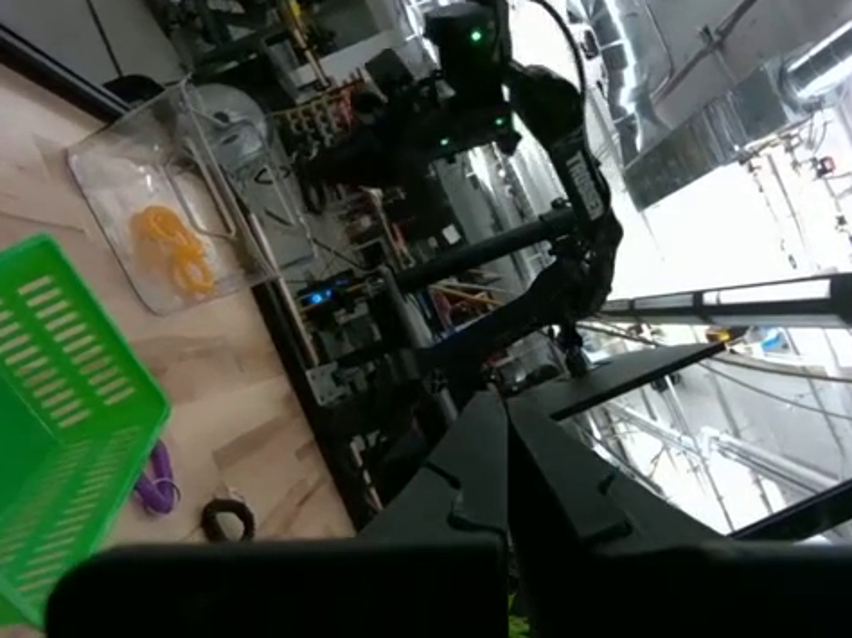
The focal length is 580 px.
Give the distance from the end effector fingertips to the green bin seen at (x=22, y=403). Don't use digits. Thirteen inches
